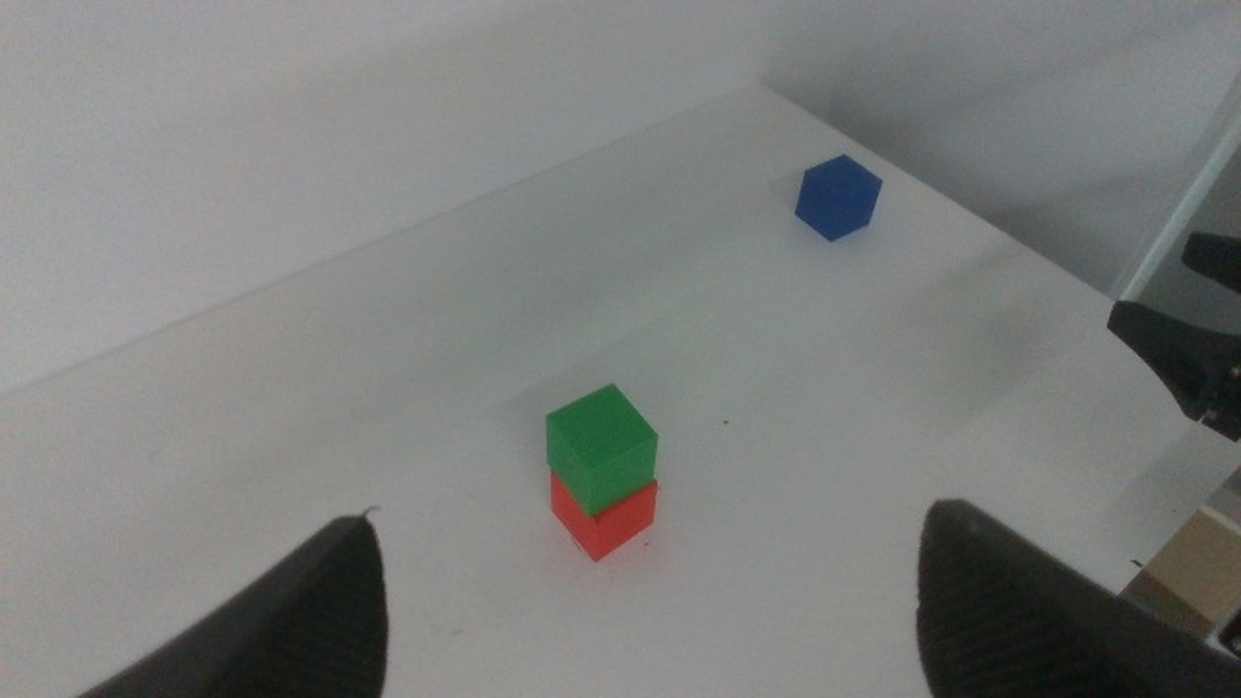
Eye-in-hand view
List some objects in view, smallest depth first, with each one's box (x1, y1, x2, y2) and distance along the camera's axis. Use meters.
- green cube: [547, 384, 657, 516]; 0.514 m
- red cube: [551, 471, 657, 560]; 0.565 m
- blue cube: [795, 155, 882, 240]; 0.772 m

